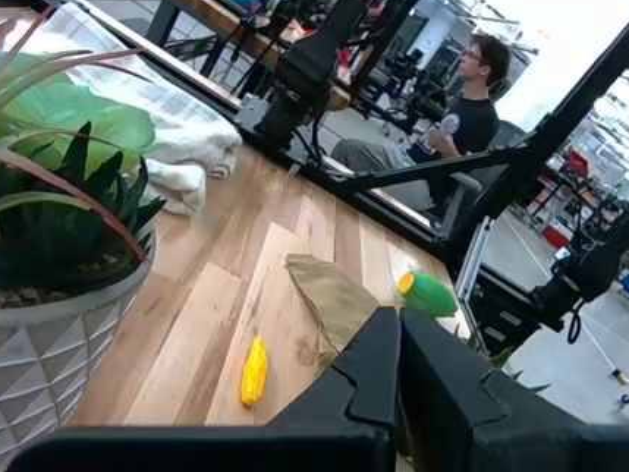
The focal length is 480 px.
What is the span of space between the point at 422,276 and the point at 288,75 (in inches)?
14.33

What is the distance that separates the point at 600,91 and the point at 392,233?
0.39 metres

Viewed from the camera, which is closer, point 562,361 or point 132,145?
point 132,145

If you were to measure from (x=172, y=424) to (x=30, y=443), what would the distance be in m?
0.11

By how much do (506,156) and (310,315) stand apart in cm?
45.5

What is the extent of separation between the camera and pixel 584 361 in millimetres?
3265

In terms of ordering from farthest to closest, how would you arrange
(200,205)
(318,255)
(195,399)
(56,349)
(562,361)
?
(562,361)
(318,255)
(200,205)
(195,399)
(56,349)

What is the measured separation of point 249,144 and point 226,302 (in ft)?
1.27

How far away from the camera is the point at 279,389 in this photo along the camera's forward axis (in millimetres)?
367

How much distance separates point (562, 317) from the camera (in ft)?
2.85

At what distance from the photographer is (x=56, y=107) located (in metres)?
0.19

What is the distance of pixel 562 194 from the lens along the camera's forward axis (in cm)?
404.7

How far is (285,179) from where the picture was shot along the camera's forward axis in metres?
0.71

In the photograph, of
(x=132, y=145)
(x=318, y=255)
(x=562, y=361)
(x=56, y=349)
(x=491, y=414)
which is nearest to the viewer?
(x=491, y=414)

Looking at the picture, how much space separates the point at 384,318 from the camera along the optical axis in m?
0.10

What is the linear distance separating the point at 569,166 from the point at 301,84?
13.337 ft

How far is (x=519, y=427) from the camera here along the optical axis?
5.4 centimetres

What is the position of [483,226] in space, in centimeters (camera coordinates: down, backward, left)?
(-1.6, -77.8, -28.5)

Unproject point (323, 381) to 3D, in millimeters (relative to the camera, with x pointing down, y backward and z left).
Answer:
(21, -69, -1)

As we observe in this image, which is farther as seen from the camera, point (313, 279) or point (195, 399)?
point (313, 279)

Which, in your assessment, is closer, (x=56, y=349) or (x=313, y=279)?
(x=56, y=349)

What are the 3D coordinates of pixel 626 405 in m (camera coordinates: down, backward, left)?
(1.176, -3.038, -2.163)

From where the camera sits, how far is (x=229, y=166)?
59.5cm
